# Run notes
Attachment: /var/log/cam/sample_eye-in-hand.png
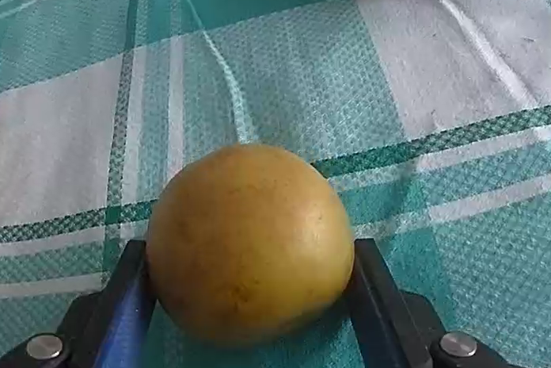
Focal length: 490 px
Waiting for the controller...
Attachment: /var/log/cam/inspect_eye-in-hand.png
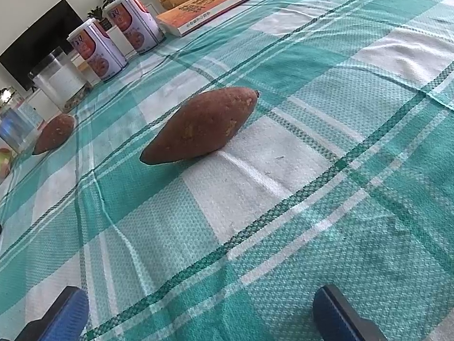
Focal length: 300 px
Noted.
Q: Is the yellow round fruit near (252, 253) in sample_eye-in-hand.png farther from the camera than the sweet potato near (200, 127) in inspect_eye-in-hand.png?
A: No
